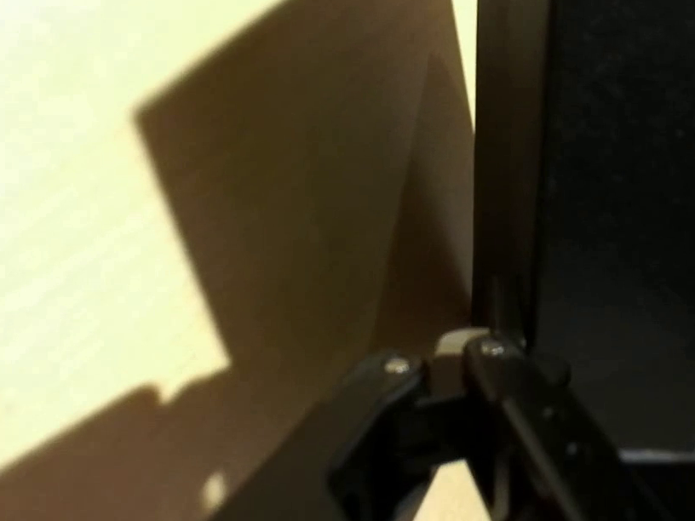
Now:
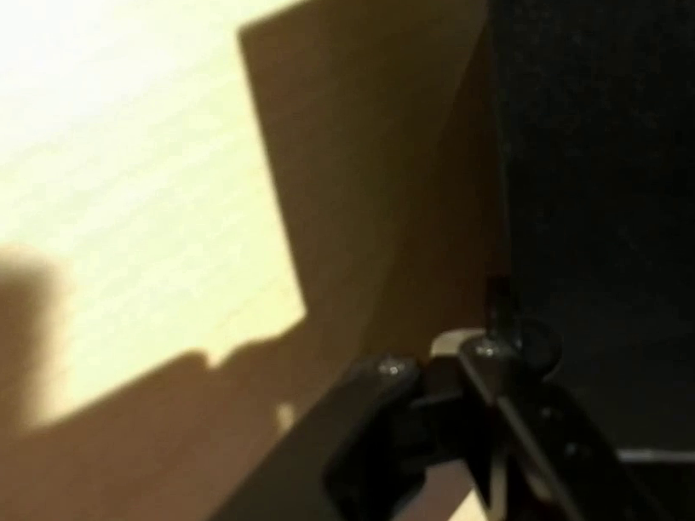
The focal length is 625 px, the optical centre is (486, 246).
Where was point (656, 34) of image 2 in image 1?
moved
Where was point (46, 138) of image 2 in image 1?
out of view
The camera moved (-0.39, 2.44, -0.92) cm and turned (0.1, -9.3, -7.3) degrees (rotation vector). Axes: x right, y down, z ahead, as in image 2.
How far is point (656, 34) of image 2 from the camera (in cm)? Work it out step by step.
Match in image 1: it moved, so can't triangulate
Estimated depth ≈ 12.2 cm
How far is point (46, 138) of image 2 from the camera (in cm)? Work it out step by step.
Match in image 1: out of view, so can't triangulate
Estimated depth ≈ 13.6 cm
